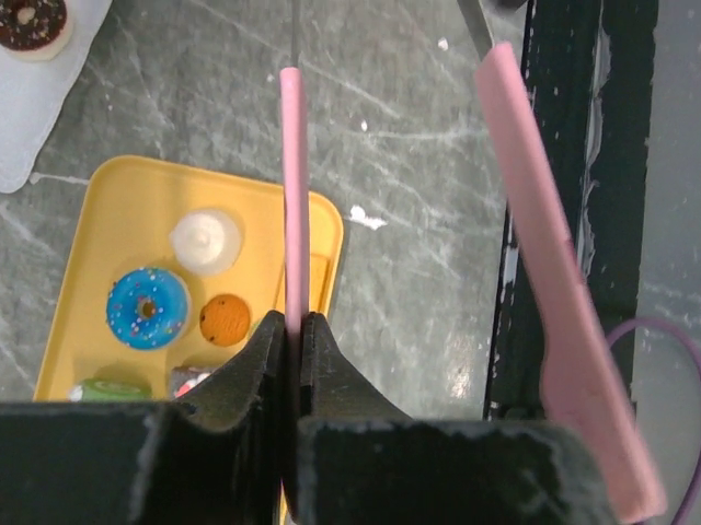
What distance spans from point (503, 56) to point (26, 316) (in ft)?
1.39

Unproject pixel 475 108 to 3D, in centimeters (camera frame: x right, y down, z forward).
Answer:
(11.2, -13.8, 43.3)

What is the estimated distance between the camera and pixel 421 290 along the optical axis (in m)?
0.41

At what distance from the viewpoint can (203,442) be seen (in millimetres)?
40

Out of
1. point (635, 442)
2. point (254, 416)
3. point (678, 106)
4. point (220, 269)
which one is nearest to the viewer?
point (254, 416)

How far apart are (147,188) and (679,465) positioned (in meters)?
0.51

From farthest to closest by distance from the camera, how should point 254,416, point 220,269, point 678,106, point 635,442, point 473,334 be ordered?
point 678,106 → point 473,334 → point 220,269 → point 635,442 → point 254,416

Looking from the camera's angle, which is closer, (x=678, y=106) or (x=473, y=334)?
(x=473, y=334)

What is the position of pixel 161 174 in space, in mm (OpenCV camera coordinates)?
(-165, -77, 402)

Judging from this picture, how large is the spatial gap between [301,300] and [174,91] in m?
0.36

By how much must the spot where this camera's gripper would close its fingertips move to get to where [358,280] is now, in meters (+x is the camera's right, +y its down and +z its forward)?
(0.023, -0.003, 0.262)

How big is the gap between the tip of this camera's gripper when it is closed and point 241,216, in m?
0.27

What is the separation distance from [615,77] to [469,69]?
0.431ft

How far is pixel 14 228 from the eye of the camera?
1.282 feet

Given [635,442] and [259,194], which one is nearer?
[635,442]

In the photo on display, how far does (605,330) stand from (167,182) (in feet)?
1.31

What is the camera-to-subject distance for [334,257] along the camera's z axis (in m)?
0.40

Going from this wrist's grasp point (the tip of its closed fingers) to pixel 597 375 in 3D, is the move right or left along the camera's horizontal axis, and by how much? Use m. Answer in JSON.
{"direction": "right", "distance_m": 0.075}

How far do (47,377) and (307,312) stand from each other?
35.1cm

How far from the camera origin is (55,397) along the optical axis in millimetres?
377

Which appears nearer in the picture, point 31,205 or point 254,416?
point 254,416

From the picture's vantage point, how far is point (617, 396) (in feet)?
0.38

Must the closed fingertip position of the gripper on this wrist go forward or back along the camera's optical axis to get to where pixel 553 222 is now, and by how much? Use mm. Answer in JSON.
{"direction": "back", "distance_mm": 29}

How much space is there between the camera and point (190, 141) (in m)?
0.41

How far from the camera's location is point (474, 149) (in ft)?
1.41

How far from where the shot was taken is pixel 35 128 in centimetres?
38.9

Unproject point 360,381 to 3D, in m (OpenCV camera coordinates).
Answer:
(0.002, 0.023, 0.091)
